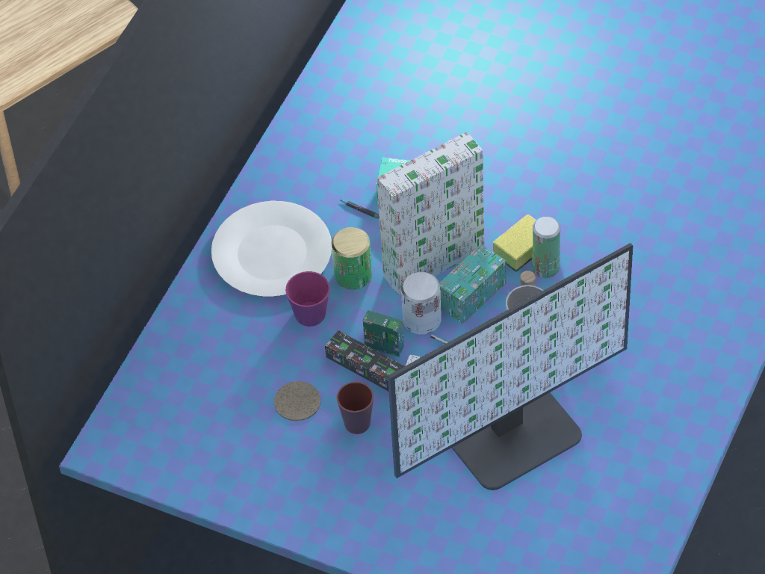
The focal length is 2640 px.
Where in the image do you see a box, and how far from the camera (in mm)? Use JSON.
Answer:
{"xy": [432, 211], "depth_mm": 4987}

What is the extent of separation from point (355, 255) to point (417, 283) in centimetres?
14.0

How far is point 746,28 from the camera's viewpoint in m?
5.508

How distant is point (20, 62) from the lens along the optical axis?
5.968 meters

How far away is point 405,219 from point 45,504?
0.889 m

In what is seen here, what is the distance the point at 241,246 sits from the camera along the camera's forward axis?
5209 millimetres

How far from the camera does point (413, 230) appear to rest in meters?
4.998

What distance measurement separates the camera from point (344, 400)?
4917 millimetres

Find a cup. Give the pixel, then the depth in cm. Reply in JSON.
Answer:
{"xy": [355, 406], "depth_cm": 494.6}

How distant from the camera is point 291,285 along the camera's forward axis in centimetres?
506.6

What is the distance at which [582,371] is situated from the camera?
4.891 m

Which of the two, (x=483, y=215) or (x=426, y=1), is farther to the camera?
(x=426, y=1)

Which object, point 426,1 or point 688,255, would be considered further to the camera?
point 426,1

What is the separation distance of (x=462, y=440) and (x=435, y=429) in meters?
0.102

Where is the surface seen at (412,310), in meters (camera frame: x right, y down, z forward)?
(0.056, 0.045, 5.007)

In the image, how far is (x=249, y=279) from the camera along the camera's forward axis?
202.84 inches

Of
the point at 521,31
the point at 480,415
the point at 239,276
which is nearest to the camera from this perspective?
the point at 480,415

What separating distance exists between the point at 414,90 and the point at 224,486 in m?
1.023

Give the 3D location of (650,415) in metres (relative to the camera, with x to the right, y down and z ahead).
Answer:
(0.500, 0.241, 4.934)
